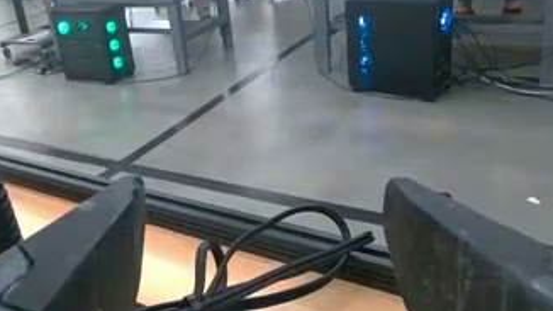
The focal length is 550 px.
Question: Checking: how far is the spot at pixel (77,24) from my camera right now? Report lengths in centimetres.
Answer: 291.2 centimetres from the camera.

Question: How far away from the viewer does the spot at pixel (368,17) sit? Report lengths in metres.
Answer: Around 2.488 metres.

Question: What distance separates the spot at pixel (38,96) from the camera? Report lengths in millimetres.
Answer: It's about 2991 millimetres away.

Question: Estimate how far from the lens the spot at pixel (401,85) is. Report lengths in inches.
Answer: Approximately 99.8 inches.

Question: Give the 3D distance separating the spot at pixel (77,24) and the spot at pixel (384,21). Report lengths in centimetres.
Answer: About 164.4 centimetres, straight-line.

